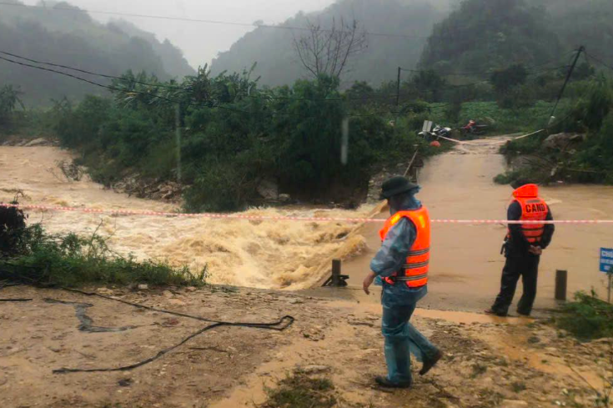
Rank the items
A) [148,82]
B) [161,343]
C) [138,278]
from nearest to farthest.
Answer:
[161,343], [138,278], [148,82]

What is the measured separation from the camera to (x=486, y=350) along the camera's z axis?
186 inches

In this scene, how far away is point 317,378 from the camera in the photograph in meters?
4.02

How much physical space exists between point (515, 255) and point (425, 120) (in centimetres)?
2310

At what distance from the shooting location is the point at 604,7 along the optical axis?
3014 inches

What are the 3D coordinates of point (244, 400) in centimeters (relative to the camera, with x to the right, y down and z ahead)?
(-42, 133, 362)

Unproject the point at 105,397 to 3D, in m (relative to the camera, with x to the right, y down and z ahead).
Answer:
(-1.33, 1.28, 3.53)

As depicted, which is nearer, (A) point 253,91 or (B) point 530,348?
(B) point 530,348

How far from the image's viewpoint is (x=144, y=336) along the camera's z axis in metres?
4.75

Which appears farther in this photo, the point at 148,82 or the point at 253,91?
the point at 148,82

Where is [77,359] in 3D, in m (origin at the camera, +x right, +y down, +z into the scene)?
(-1.79, 1.21, 4.16)

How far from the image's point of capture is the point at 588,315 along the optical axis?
5215 millimetres

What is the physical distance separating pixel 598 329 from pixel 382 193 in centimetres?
280

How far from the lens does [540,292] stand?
6965mm

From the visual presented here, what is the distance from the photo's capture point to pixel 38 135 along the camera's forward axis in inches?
1647

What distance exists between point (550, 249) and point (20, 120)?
47648 millimetres

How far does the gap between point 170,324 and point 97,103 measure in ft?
113

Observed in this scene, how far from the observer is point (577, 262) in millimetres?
8227

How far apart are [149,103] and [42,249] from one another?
26.7 metres

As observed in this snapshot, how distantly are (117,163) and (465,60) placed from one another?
44.4m

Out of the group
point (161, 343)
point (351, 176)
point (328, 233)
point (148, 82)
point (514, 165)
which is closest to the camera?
point (161, 343)

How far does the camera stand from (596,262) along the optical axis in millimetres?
8164

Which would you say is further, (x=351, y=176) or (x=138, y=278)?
(x=351, y=176)
